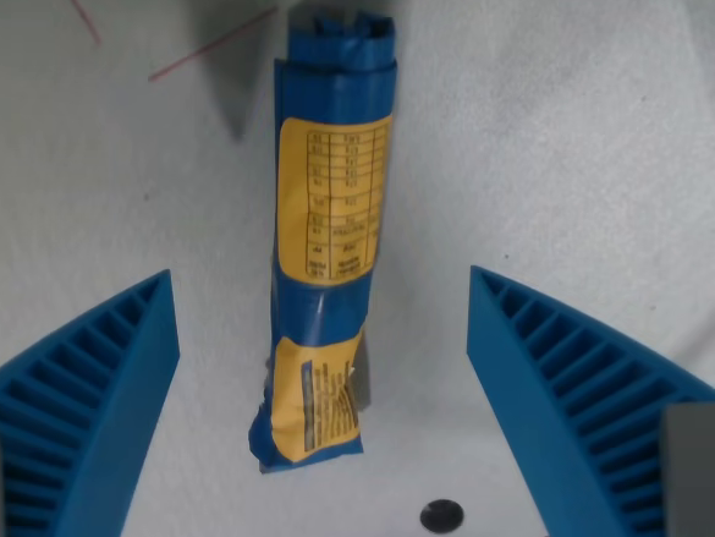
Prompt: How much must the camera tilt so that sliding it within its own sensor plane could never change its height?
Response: 25 deg.

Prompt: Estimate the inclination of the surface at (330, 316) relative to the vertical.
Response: 78 deg.

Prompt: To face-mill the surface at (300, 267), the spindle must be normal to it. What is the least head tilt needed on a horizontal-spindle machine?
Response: 60 deg.

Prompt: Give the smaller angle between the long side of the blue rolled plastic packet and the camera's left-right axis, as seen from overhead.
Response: 87 deg.

